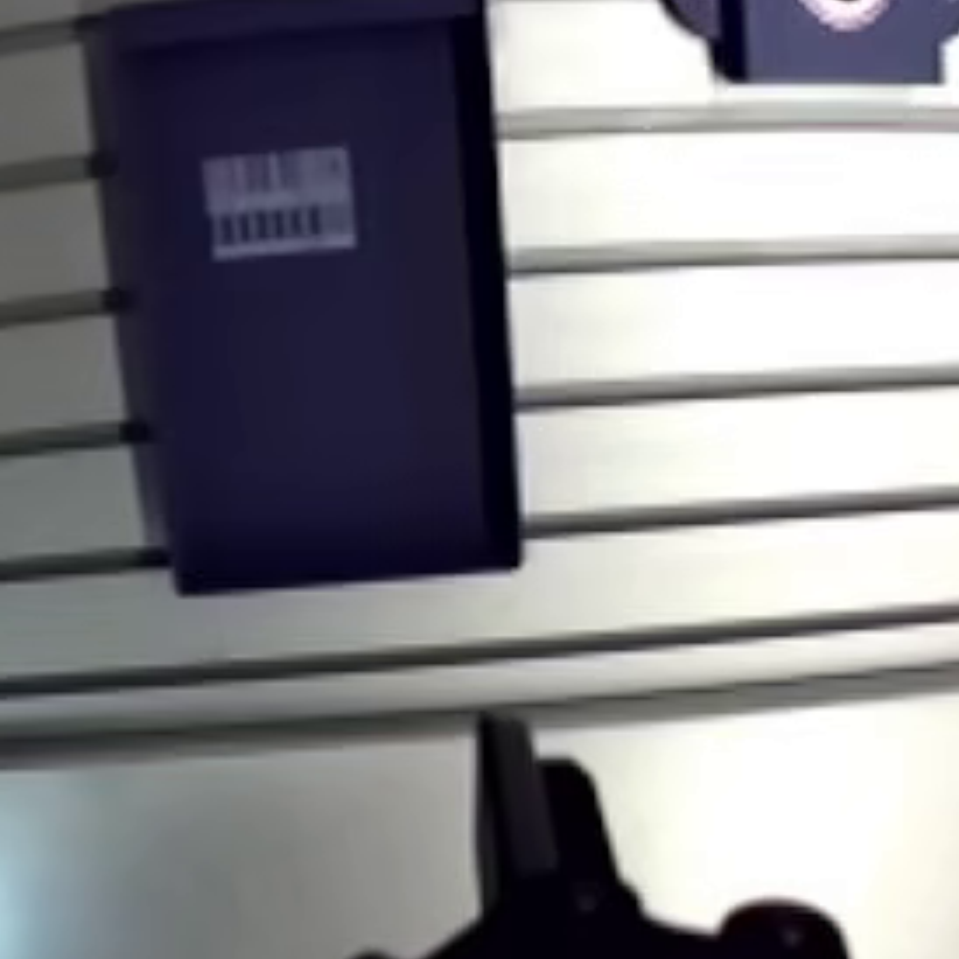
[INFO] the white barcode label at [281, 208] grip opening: 0.05 meters
